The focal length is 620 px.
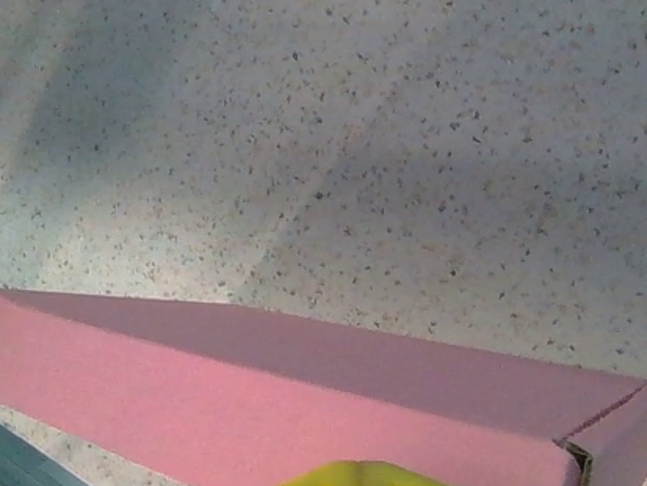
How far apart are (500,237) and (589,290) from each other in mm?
39

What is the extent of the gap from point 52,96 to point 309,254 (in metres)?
0.25

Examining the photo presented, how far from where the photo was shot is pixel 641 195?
20.9 centimetres

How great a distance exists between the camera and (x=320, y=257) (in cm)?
28.3

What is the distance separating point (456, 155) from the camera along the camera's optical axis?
252mm

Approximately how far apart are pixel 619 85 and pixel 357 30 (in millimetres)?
122

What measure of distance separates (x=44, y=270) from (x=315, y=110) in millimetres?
223

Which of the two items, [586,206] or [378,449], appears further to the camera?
[586,206]

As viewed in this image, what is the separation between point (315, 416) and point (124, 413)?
0.179 ft

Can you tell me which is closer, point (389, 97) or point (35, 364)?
point (35, 364)

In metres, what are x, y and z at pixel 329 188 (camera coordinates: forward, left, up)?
(0.286, -0.003, 0.025)

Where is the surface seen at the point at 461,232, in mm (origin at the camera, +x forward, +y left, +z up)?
(246, -56, 4)

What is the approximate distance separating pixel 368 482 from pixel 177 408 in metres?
0.07

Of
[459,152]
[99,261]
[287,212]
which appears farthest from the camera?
[99,261]

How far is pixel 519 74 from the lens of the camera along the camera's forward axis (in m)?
0.24

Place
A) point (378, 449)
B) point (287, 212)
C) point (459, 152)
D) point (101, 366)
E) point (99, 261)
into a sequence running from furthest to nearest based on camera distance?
point (99, 261), point (287, 212), point (459, 152), point (101, 366), point (378, 449)

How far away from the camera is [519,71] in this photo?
241 mm

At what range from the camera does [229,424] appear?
130 mm

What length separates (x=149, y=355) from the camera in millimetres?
149

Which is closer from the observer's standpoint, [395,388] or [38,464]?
[395,388]

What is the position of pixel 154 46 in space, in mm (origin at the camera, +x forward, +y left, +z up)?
(373, 100, 117)

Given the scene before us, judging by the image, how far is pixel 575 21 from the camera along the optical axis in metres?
0.23

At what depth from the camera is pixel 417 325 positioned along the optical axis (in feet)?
0.82
